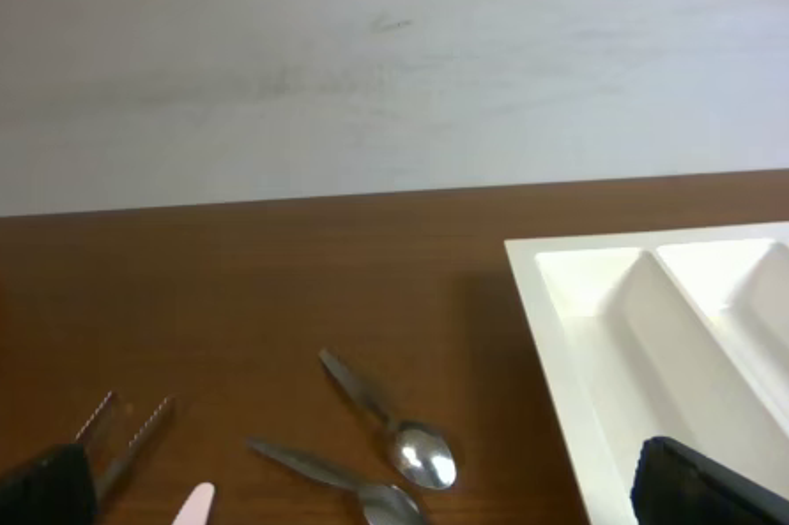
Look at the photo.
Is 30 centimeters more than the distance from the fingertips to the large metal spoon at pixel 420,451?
Yes

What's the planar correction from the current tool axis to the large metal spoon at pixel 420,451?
Right: 2.7 centimeters and down: 14.3 centimeters

